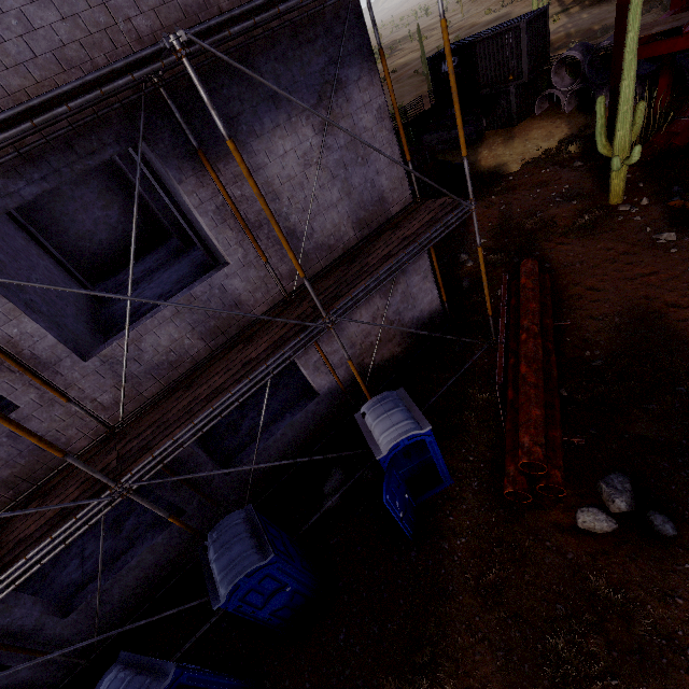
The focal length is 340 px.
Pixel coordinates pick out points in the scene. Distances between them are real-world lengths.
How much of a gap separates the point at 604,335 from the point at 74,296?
47.4 feet

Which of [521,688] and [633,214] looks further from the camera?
[633,214]

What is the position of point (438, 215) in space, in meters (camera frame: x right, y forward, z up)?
(1.96, 7.16, 2.68)

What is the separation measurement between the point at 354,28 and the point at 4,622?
12.7 metres

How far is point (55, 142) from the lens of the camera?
461cm

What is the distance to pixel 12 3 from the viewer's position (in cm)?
402

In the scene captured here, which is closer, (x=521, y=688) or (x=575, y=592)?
(x=521, y=688)

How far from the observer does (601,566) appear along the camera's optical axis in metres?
5.66

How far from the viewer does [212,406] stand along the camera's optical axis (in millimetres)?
5352

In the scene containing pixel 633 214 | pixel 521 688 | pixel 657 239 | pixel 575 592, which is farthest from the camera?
pixel 633 214

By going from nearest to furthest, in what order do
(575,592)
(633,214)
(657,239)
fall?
(575,592) < (657,239) < (633,214)

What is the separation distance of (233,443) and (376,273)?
22.9 ft

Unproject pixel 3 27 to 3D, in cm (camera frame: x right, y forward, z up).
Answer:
(-400, 405, 372)

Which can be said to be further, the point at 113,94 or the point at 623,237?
the point at 623,237

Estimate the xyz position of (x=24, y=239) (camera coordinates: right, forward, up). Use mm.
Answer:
(-9064, 9750, 2971)

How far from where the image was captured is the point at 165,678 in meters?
4.89

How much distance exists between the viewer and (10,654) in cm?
664

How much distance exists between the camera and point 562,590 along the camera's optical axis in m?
5.63

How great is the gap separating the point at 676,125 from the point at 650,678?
16848mm

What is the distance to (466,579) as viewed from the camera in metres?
6.22

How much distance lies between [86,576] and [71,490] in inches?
226

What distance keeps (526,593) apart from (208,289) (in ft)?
25.0

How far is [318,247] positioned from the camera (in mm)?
7383
